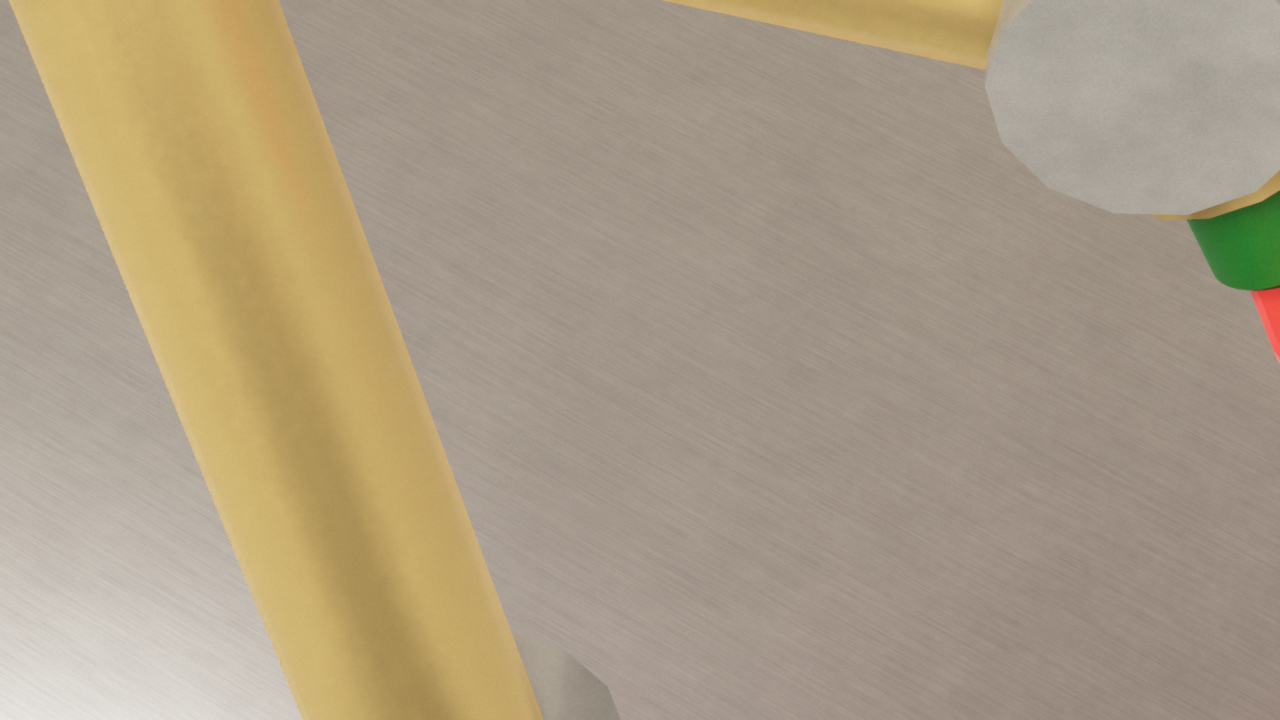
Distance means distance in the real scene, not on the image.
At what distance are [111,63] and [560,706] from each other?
39.1 cm

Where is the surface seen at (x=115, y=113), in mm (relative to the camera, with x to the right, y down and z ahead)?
(-172, -81, 1825)

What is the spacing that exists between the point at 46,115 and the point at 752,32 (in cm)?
33.2

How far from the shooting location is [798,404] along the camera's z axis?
7.932 feet

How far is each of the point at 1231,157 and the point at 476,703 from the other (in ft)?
1.253

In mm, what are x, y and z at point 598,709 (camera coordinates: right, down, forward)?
(-16, 133, 2114)

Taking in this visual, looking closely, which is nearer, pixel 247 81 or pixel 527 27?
pixel 247 81

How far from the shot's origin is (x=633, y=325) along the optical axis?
2.460 m

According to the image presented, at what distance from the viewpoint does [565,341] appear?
245.4 centimetres

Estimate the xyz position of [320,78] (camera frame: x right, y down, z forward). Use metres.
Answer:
(-0.149, -0.131, 2.597)

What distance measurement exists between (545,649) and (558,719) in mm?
34

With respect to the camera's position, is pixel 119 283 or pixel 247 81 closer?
pixel 247 81

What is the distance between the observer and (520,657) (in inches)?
82.81

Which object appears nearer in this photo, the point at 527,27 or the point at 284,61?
the point at 284,61

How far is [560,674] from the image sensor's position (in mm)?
2106

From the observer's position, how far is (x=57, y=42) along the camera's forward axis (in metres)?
1.812

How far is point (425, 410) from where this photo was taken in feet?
6.458

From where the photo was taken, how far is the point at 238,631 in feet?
7.633

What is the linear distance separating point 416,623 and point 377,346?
11.6 centimetres

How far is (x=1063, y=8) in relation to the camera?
5.796ft

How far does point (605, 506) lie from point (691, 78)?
29.0 cm
